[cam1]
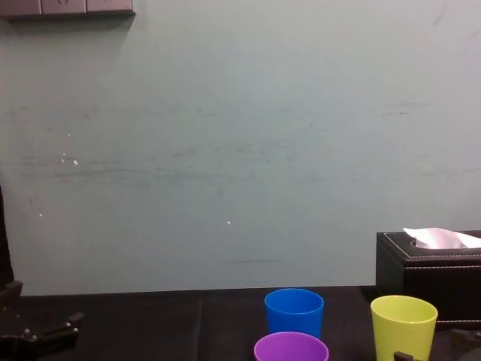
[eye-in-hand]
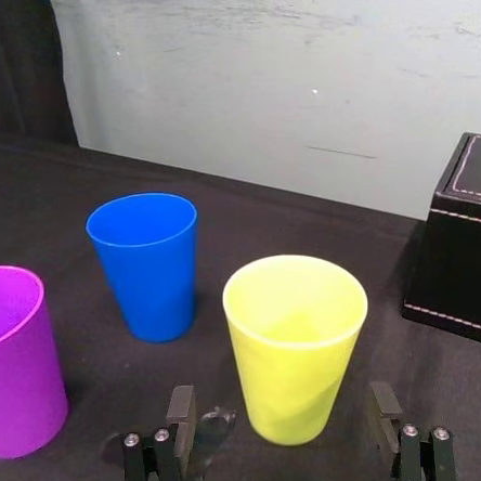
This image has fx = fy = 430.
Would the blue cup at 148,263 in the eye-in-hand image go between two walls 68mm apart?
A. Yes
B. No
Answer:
A
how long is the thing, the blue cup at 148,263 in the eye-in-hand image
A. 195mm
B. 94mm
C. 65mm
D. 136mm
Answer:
B
